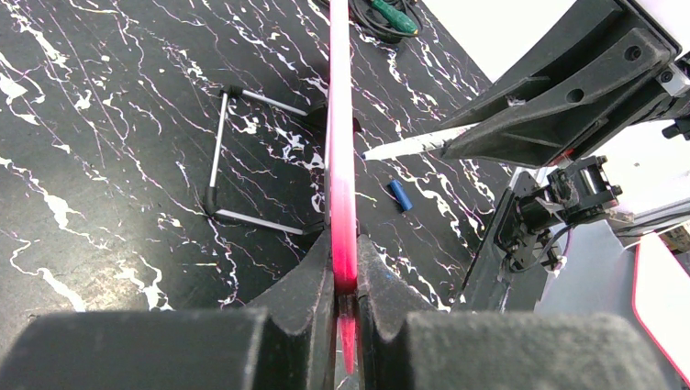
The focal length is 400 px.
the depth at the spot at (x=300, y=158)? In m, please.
0.451
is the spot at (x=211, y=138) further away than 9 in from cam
Yes
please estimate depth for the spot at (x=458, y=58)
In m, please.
0.757
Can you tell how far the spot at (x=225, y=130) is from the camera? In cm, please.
41.1
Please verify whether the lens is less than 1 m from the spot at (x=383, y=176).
Yes
